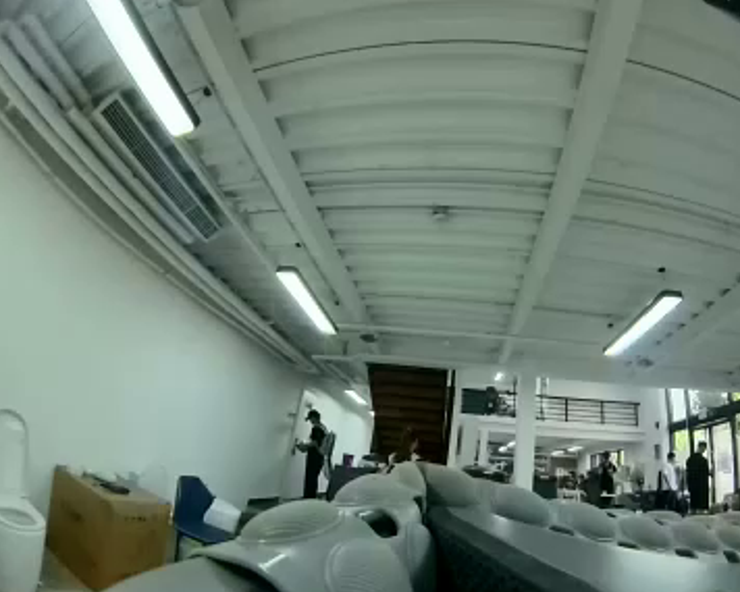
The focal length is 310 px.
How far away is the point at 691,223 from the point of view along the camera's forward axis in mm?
1429

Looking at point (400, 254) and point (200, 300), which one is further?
point (200, 300)

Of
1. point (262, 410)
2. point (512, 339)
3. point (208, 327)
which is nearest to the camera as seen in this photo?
point (512, 339)

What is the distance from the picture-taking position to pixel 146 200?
205.7 cm

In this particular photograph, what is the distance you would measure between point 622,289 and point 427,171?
6.420 feet

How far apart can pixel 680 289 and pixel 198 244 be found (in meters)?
4.404

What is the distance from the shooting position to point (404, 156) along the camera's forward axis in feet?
5.856

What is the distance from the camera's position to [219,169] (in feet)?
6.932

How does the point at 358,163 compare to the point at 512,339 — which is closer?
the point at 358,163

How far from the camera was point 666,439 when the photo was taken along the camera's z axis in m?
3.934

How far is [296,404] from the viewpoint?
197.61 inches

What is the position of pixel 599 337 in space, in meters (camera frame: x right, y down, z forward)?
(2.579, 0.395, 2.941)

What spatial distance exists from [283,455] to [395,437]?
1.880 meters

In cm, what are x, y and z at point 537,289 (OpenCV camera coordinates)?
(130.8, -8.2, 226.4)

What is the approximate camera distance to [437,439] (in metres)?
4.635

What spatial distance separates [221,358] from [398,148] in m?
3.028

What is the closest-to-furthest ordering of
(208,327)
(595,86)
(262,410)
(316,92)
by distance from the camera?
(595,86), (316,92), (208,327), (262,410)

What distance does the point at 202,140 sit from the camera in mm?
1904

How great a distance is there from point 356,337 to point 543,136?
3.191 m

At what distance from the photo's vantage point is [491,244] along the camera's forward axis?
87.53 inches

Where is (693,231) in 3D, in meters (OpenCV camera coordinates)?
(2.126, -0.549, 1.470)

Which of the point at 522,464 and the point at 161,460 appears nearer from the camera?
the point at 161,460

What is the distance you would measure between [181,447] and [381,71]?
11.790 feet
